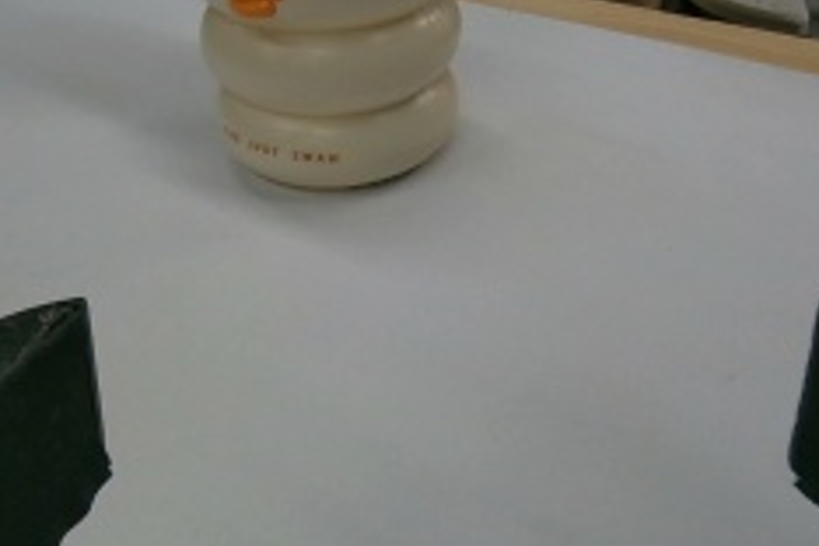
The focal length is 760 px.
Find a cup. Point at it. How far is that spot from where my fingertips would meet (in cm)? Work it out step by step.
Where the fingertips would meet: at (436, 323), depth ≈ 11.2 cm
Cup: at (330, 26), depth ≈ 26.1 cm
Ahead = object depth - fingertip depth = 26.1 - 11.2 = 14.9 cm
Right of the fingertips ≈ -2.5 cm
Down from the fingertips ≈ -9.4 cm
Straight-line distance = √(ahead² + right² + down²) = √(14.9² + (-2.5)² + (-9.4)²) = 17.8 cm
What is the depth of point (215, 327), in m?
0.249
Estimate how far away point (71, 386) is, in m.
0.083
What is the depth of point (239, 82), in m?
0.285
